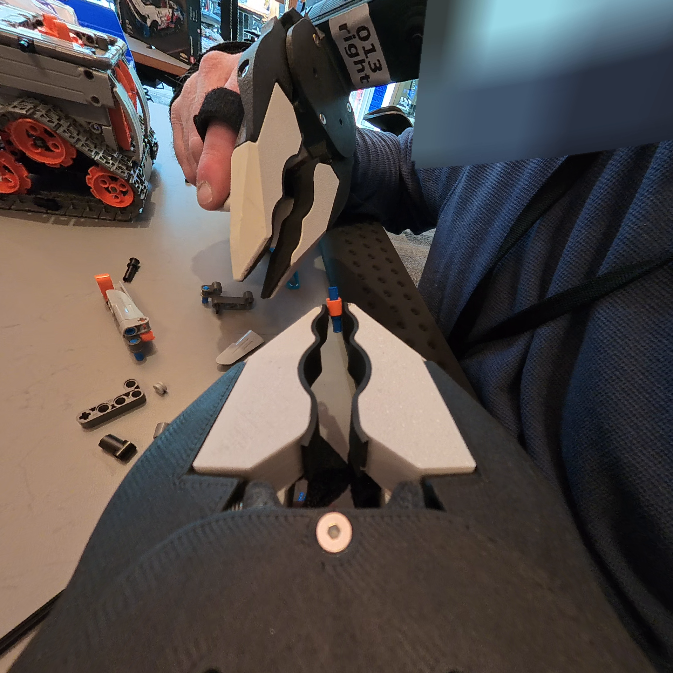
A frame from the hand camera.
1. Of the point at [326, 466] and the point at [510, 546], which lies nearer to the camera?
That's the point at [510, 546].
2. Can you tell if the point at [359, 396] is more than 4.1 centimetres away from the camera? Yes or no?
yes
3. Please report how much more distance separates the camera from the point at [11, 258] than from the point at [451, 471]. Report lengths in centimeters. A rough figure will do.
By about 15 centimetres.
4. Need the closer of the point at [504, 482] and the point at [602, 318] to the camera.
The point at [504, 482] sits closer.
